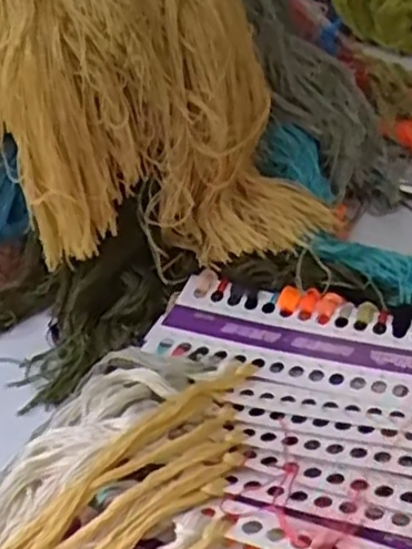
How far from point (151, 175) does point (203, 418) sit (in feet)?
0.633

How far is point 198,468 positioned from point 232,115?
0.254m

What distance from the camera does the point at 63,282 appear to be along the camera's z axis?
1.958 ft

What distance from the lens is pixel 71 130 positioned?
519mm

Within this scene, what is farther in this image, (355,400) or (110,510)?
(355,400)

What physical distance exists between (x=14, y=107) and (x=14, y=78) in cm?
2.0

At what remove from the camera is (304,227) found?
571 millimetres

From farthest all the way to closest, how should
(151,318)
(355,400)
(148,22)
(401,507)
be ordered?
(151,318), (148,22), (355,400), (401,507)

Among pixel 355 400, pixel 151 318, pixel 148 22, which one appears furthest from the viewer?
pixel 151 318

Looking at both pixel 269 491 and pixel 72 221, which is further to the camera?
pixel 72 221

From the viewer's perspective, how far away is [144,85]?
0.522 metres

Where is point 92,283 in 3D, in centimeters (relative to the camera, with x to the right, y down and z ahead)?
(-8.6, 0.7, 58.4)

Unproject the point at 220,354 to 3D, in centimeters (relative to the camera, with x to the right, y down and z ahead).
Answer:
(1.0, 5.4, 52.0)

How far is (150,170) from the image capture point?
55.7cm

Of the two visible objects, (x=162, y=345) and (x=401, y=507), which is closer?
(x=401, y=507)

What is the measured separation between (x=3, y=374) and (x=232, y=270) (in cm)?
18.5

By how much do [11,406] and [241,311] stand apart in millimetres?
176

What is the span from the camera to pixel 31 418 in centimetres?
53.5

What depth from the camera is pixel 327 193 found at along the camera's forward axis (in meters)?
0.602

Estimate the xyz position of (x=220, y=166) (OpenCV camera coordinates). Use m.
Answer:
(0.011, -0.079, 0.556)

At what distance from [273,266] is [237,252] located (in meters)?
0.030

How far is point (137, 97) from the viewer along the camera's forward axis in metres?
0.525

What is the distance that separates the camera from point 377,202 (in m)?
0.660
